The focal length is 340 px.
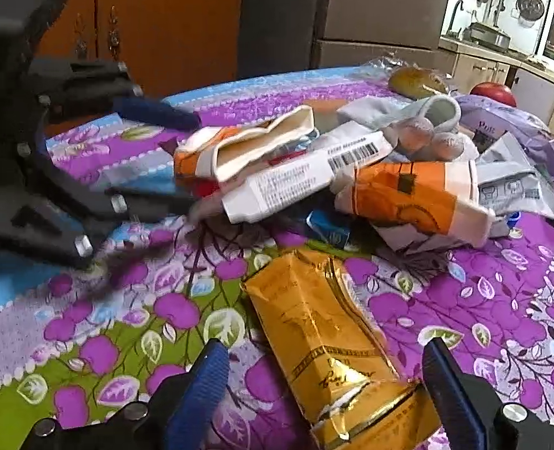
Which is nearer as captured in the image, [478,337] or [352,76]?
[478,337]

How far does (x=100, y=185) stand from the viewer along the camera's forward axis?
26.0 centimetres

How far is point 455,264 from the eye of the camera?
0.199 m

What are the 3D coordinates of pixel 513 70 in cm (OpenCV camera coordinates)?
(183.5, -131.6, 206.2)

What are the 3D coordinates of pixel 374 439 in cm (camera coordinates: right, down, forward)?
(2.8, 6.6, 8.6)

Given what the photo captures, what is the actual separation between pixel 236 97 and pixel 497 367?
41.5cm

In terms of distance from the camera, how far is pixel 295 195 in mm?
182

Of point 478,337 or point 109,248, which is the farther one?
point 109,248

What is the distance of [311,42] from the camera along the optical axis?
79.7 centimetres

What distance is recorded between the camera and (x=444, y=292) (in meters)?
0.179

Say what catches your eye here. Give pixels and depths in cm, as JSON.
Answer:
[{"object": "gold pouch", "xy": [327, 353], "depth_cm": 11.1}]

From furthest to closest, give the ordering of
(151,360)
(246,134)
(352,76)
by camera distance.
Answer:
1. (352,76)
2. (246,134)
3. (151,360)

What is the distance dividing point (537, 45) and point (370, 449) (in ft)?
11.780

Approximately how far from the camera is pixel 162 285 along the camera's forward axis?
18.0 cm

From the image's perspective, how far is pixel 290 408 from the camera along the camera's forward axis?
0.128m

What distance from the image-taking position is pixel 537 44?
7.064 feet

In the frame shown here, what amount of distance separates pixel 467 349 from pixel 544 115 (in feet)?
9.677

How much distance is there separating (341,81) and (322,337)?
0.505m
